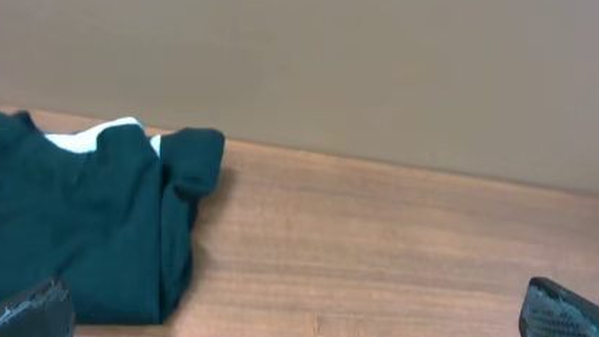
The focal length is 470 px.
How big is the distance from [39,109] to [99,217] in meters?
0.287

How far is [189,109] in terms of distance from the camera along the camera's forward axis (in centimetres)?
62.4

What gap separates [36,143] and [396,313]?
0.412m

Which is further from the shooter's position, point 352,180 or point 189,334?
point 352,180

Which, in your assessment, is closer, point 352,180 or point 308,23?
point 308,23

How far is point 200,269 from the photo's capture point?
449 mm

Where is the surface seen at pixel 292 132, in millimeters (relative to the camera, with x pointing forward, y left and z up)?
(648, 10, 52)

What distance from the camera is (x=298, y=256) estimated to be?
489mm

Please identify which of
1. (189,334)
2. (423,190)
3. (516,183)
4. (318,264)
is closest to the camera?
(189,334)

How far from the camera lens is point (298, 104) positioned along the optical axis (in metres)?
0.624

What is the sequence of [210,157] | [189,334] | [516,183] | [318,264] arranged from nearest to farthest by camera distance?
[189,334] → [318,264] → [210,157] → [516,183]

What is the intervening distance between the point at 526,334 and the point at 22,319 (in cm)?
9.5

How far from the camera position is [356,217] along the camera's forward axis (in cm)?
56.3

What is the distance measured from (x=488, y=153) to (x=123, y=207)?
20.04 inches

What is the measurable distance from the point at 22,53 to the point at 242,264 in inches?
15.46

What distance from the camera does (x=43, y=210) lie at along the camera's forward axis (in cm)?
41.9

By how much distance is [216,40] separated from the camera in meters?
0.567

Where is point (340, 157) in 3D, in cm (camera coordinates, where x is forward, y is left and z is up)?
(67.1, -6.0, 1.6)

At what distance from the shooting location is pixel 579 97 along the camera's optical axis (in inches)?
24.79

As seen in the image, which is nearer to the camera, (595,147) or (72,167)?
(72,167)

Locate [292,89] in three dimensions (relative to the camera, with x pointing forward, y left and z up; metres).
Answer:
(0.610, 0.009, 0.106)

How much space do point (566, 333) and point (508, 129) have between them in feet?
2.078

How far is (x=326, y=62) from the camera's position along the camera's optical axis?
1.927 ft
